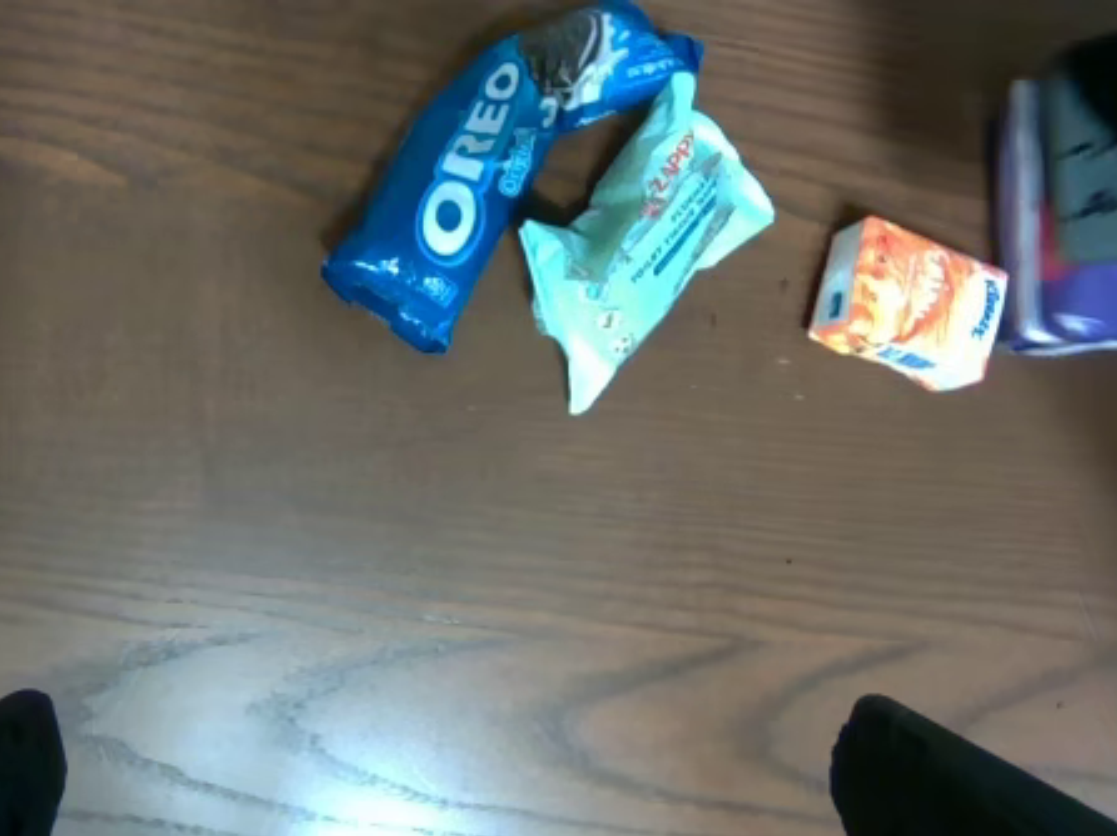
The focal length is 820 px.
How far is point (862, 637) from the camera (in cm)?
37.4
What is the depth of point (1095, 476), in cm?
39.0
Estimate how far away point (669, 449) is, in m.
0.362
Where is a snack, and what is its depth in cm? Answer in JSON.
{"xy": [679, 203], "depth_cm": 31.3}
